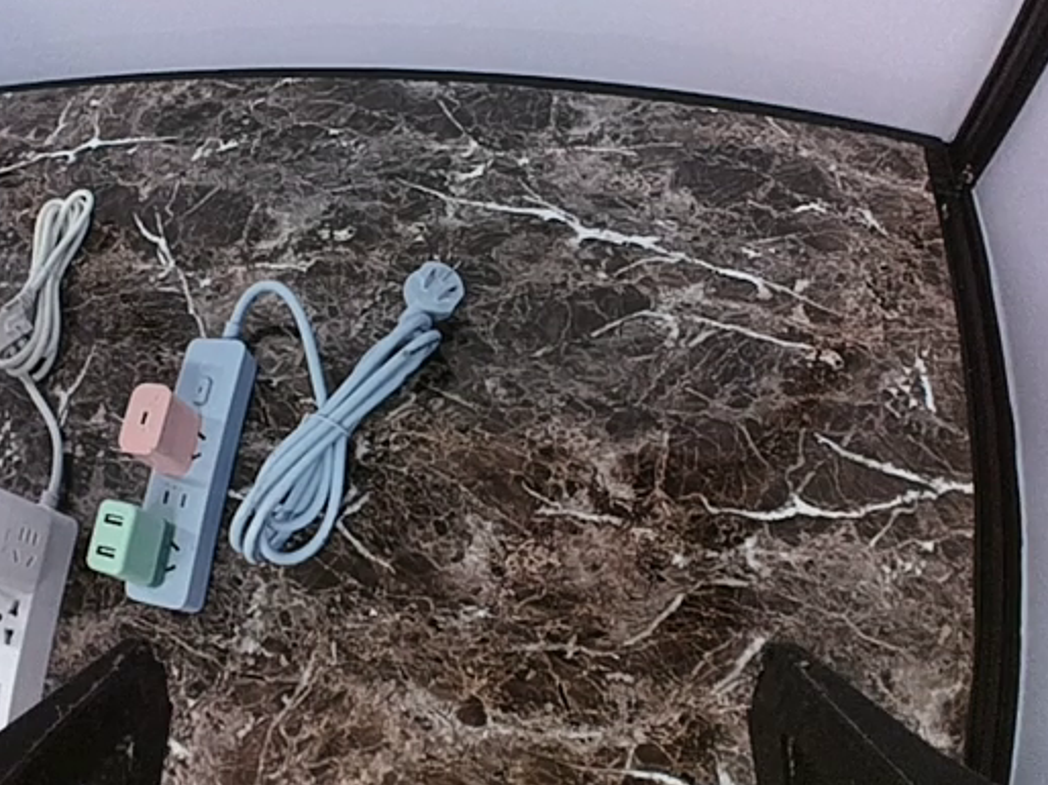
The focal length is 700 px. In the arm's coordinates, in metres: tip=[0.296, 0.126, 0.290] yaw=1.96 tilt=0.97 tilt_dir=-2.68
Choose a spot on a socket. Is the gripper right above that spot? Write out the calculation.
Socket: pixel (219, 372)
Going straight down, the gripper lands at: (519, 696)
Gap right in the image: about -0.181 m
Gap up in the image: about 0.190 m
Image right, in the arm's axes = (cos(yaw), sin(yaw)) = (cos(1.96), sin(1.96)) = (-0.379, 0.925)
Image up, in the arm's axes = (-sin(yaw), cos(yaw)) = (-0.925, -0.379)
Move = gap right * image right + gap up * image up = -0.181 * (-0.379, 0.925) + 0.190 * (-0.925, -0.379) = (-0.107, -0.239) m
Goal = tip + move = (0.296, 0.126) + (-0.107, -0.239) = (0.189, -0.113) m
Length of the move = sqrt((-0.107)^2 + (-0.239)^2) = 0.262 m
Lined up (within 0.02 m)? 0.262 >= 0.02, so no
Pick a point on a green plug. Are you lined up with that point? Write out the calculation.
Green plug: pixel (133, 539)
Going straight down, the gripper lands at: (519, 696)
Gap right in the image: about -0.199 m
Gap up in the image: about 0.072 m
Image right, in the arm's axes = (cos(yaw), sin(yaw)) = (cos(1.96), sin(1.96)) = (-0.379, 0.925)
Image up, in the arm's axes = (-sin(yaw), cos(yaw)) = (-0.925, -0.379)
Move = gap right * image right + gap up * image up = -0.199 * (-0.379, 0.925) + 0.072 * (-0.925, -0.379) = (0.009, -0.211) m
Goal = tip + move = (0.296, 0.126) + (0.009, -0.211) = (0.305, -0.085) m
Length of the move = sqrt(0.009^2 + (-0.211)^2) = 0.211 m
Lined up (within 0.02 m)? 0.211 >= 0.02, so no
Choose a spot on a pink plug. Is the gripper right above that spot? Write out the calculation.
Pink plug: pixel (160, 427)
Going straight down, the gripper lands at: (519, 696)
Gap right in the image: about -0.191 m
Gap up in the image: about 0.136 m
Image right, in the arm's axes = (cos(yaw), sin(yaw)) = (cos(1.96), sin(1.96)) = (-0.379, 0.925)
Image up, in the arm's axes = (-sin(yaw), cos(yaw)) = (-0.925, -0.379)
Move = gap right * image right + gap up * image up = -0.191 * (-0.379, 0.925) + 0.136 * (-0.925, -0.379) = (-0.053, -0.228) m
Goal = tip + move = (0.296, 0.126) + (-0.053, -0.228) = (0.243, -0.102) m
Length of the move = sqrt((-0.053)^2 + (-0.228)^2) = 0.234 m
Lined up (within 0.02 m)? 0.234 >= 0.02, so no
